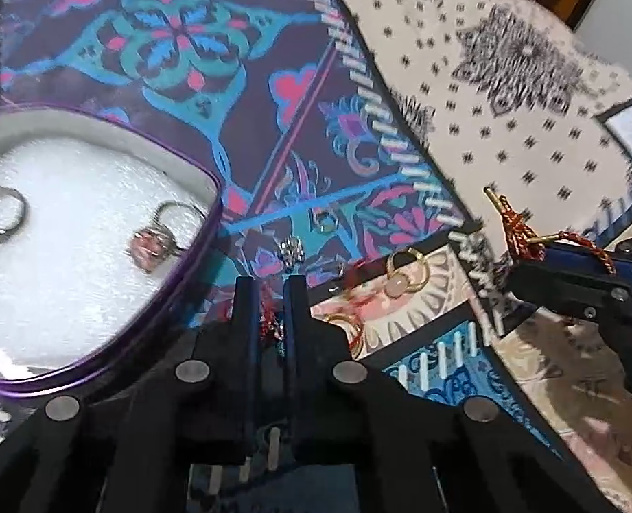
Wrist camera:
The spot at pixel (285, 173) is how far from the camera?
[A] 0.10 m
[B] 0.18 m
B
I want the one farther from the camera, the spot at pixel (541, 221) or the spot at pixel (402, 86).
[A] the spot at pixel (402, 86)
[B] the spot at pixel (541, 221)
A
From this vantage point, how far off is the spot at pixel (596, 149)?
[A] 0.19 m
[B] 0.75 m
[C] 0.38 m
A
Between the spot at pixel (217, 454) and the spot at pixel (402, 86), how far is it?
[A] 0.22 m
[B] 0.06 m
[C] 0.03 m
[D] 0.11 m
A
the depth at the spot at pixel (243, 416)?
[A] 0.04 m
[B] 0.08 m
B
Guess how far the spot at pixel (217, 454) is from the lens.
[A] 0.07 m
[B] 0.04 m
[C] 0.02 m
A
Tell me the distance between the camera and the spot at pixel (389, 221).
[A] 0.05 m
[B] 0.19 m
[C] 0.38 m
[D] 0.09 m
B
